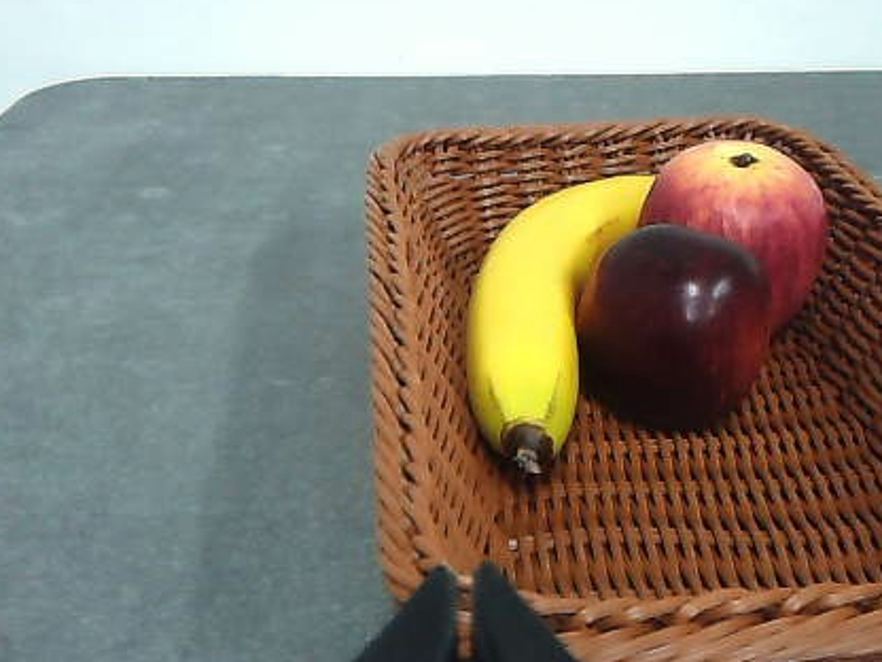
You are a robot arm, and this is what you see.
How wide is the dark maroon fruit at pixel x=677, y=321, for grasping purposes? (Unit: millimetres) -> 61 millimetres
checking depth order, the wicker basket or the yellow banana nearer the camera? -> The wicker basket
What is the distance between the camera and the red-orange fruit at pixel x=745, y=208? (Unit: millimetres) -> 334 millimetres
